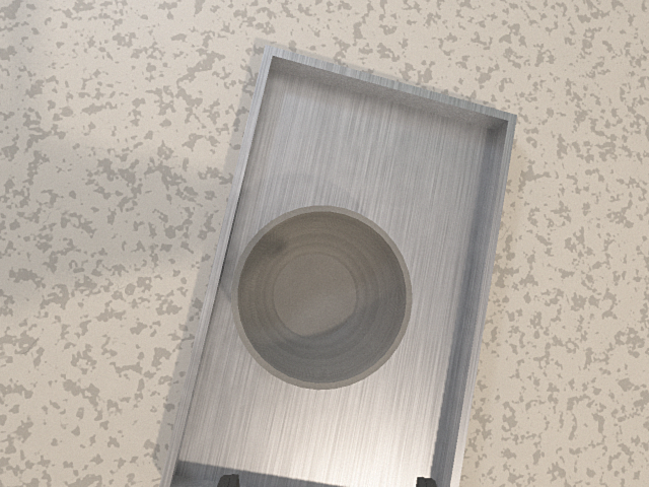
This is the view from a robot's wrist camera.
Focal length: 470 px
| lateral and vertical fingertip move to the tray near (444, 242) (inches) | 2.6 right, 0.0 up |
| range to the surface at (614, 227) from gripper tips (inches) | 10.1 |
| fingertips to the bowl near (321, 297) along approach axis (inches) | 5.0 |
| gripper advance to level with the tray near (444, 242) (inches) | 6.2 |
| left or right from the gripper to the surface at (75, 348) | left |
